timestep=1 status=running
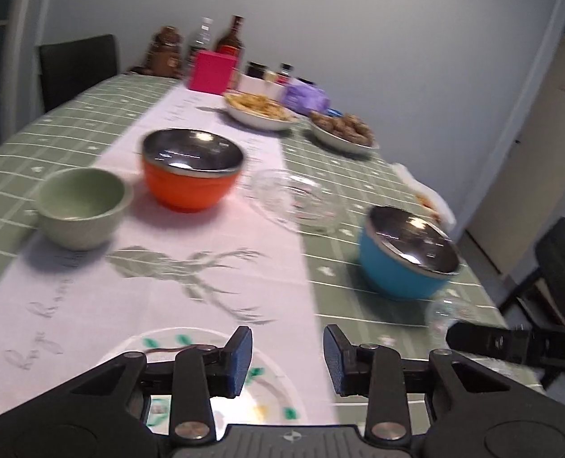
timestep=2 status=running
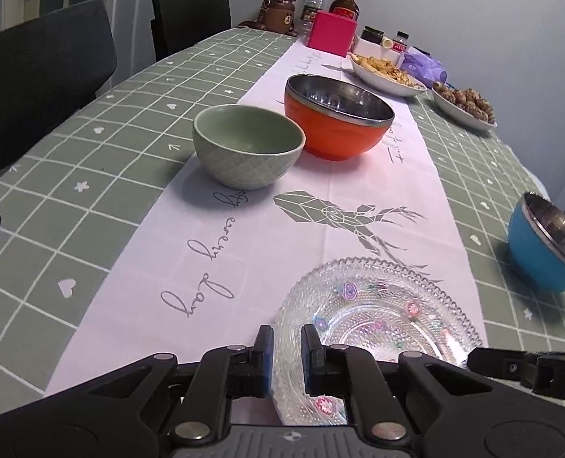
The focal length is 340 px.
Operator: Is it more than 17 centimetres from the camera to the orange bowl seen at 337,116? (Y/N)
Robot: Y
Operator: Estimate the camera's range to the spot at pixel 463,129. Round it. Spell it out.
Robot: sixty-seven centimetres
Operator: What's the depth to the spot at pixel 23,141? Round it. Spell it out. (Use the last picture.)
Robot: thirty-six centimetres
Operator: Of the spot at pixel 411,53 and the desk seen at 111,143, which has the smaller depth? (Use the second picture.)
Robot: the desk seen at 111,143
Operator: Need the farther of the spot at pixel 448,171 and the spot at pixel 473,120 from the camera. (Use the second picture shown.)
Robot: the spot at pixel 473,120
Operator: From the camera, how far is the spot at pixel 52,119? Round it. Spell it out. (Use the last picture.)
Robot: forty-one centimetres
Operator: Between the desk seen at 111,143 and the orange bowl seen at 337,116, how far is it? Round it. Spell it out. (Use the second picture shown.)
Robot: twenty-three centimetres
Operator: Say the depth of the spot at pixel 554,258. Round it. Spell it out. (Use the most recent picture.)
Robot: twenty-five centimetres
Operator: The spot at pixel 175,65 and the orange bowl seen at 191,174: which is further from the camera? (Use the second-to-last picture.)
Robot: the spot at pixel 175,65
